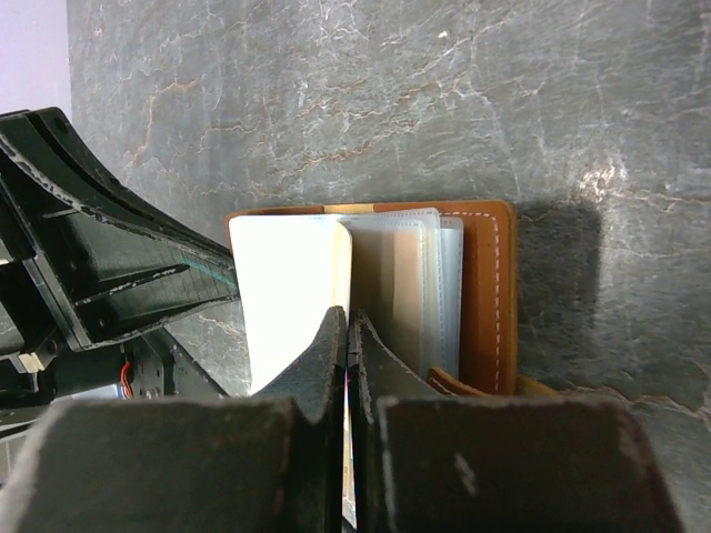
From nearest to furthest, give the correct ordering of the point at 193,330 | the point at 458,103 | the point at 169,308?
the point at 458,103 → the point at 169,308 → the point at 193,330

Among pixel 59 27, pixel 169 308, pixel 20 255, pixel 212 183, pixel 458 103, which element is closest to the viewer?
pixel 458 103

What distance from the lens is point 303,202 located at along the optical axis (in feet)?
0.636

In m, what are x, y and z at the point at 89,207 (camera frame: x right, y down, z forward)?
(-0.107, -0.025, 0.175)

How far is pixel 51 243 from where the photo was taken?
0.178 meters

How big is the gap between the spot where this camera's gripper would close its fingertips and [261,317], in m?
0.060

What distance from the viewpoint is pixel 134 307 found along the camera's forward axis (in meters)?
0.204

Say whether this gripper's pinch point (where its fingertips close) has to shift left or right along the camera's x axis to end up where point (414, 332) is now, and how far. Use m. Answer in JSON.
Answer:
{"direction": "right", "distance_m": 0.020}

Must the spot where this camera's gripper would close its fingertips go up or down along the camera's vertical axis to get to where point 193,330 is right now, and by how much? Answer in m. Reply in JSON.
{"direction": "down", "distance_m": 0.026}

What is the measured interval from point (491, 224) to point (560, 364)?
1.73 inches

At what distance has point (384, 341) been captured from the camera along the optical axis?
13.9cm

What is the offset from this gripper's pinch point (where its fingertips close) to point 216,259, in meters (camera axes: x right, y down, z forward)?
(-0.063, -0.022, 0.055)

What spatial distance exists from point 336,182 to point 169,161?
0.589ft

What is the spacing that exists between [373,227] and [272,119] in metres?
0.099

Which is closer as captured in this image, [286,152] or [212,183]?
[286,152]

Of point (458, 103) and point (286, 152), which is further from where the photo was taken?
point (286, 152)

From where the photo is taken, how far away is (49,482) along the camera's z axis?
1.20 inches

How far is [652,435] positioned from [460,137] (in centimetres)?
9.4

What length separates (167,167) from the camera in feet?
1.008

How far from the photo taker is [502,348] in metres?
0.111

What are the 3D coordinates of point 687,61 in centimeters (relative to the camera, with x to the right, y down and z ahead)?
(7.1, -4.4, 9.1)

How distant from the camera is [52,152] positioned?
17.5 centimetres

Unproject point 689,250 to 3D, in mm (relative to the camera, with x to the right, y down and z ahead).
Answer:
(73, -4, 94)

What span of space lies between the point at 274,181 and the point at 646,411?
169 mm

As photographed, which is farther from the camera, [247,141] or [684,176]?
[247,141]

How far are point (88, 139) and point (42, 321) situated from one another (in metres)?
0.358

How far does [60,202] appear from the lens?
0.576 ft
